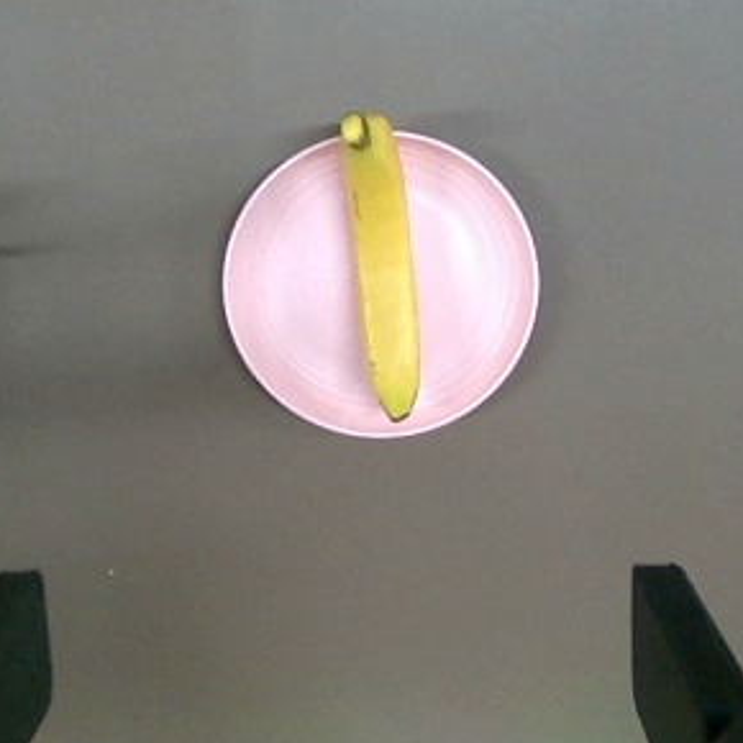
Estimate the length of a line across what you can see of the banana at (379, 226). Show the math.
Real span ≈ 19.1 cm
Opposite edges: (365, 114), (404, 419)
Span in the image = √((404 - 365)² + (419 - 114)²) = 307 px
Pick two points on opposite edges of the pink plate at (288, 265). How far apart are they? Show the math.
Real span ≈ 19.7 cm
Opposite edges: (224, 285), (536, 285)
Span in the image = 536 - 224 = 312 px
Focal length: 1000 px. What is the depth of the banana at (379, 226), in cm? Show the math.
Distance = focal length · real span / span in the image = 1000 · 19.1 / 307 = 62.2 cm
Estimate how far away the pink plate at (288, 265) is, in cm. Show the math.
Distance = focal length · real span / span in the image = 1000 · 19.7 / 312 = 63.1 cm
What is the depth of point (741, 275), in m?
0.650
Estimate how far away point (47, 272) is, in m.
0.641
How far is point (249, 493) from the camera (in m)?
0.669
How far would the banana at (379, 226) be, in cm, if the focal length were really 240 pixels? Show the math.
Distance = focal length · real span / span in the image = 240 · 19.1 / 307 = 14.9 cm
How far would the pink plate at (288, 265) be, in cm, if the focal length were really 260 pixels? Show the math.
Distance = focal length · real span / span in the image = 260 · 19.7 / 312 = 16.4 cm
